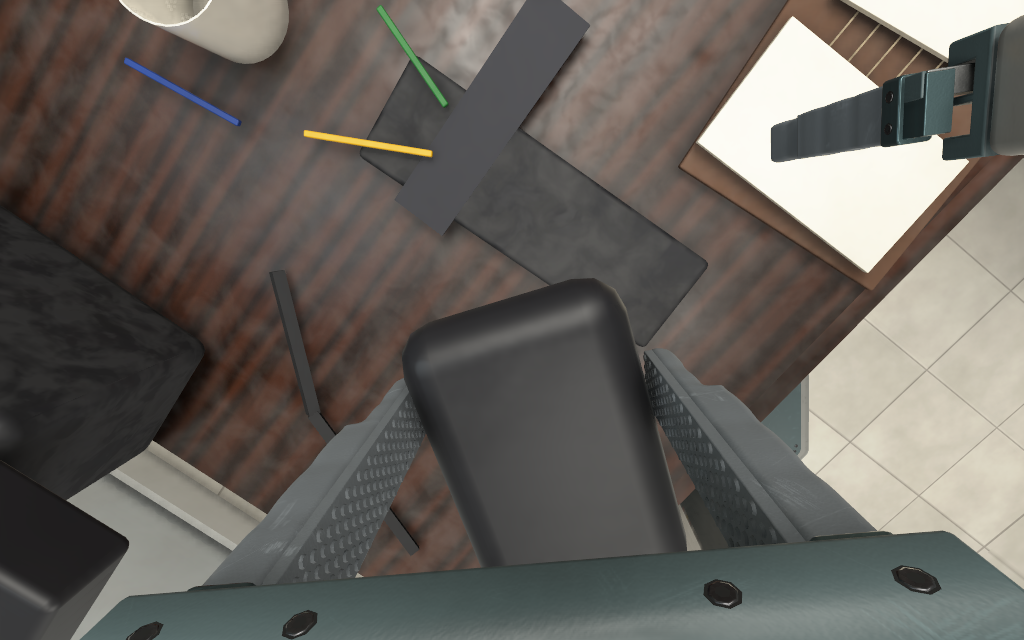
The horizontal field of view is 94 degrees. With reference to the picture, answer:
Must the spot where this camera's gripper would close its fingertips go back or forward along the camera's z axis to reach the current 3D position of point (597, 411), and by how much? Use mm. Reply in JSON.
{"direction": "back", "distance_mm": 33}

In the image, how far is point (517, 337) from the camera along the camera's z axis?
0.167 metres

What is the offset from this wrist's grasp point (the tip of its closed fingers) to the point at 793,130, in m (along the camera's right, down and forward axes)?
(0.164, -0.147, 0.087)

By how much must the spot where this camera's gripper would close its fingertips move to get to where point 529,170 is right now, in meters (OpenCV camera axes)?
(0.012, -0.215, 0.383)

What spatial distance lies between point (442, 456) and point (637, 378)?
80 millimetres

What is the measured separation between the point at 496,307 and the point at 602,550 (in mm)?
106

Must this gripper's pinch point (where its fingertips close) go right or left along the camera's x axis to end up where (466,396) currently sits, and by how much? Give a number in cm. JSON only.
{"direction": "left", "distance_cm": 2.6}

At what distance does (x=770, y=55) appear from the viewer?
0.537m

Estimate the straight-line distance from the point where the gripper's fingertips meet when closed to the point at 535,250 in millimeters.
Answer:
424

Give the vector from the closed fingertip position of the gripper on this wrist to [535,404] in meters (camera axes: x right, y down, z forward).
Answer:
(-0.001, 0.001, -0.033)

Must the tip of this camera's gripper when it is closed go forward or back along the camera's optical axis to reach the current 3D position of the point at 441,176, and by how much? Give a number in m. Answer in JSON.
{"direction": "forward", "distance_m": 0.389}

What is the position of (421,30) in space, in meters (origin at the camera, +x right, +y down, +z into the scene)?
(-0.110, -0.351, 0.578)

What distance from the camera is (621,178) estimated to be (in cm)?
60.7

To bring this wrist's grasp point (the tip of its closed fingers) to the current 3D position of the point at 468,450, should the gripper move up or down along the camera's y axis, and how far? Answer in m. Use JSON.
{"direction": "down", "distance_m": 0.019}

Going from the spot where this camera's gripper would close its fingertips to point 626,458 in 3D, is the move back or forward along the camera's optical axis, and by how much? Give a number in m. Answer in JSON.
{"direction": "back", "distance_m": 0.028}

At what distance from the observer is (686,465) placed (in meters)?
0.150

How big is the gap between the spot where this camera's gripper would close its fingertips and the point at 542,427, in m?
0.032

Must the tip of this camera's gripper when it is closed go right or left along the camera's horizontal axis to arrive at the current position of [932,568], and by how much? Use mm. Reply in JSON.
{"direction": "right", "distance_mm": 46}

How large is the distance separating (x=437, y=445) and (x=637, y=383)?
0.080m

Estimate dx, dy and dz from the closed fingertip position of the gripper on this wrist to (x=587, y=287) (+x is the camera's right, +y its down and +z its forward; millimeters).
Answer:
(18, -42, -36)
